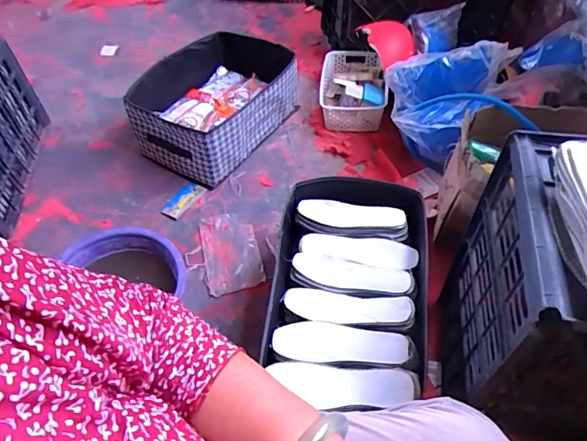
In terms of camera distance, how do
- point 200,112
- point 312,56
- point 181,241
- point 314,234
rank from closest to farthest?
point 314,234 < point 181,241 < point 200,112 < point 312,56

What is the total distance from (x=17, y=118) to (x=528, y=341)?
1425mm

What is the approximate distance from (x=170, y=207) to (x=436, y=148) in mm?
696

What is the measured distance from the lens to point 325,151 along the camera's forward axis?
4.271ft

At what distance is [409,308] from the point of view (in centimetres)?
77.6

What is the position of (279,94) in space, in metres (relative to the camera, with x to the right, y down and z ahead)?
(-0.039, -0.351, 1.239)

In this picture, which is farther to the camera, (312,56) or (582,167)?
(312,56)

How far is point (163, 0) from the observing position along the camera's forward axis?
6.875 feet

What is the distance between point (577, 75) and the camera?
3.714 ft

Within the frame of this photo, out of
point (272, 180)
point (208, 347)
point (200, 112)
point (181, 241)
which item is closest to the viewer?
point (208, 347)

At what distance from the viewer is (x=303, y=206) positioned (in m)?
0.975

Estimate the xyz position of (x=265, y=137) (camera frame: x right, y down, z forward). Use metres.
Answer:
(-0.081, -0.243, 1.298)

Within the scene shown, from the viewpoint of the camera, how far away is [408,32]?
131.0 cm

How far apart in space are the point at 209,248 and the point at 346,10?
816 millimetres

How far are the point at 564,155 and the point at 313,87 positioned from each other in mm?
1027

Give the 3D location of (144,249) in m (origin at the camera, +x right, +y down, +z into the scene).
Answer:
(-0.331, 0.065, 0.991)

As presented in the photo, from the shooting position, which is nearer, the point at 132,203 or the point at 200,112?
the point at 132,203

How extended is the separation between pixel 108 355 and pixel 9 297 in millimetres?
84

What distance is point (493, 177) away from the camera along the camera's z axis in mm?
651

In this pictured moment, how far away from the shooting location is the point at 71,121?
58.11 inches

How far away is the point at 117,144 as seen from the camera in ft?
4.525

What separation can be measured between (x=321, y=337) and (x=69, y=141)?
3.679 ft

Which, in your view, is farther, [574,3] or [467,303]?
[574,3]
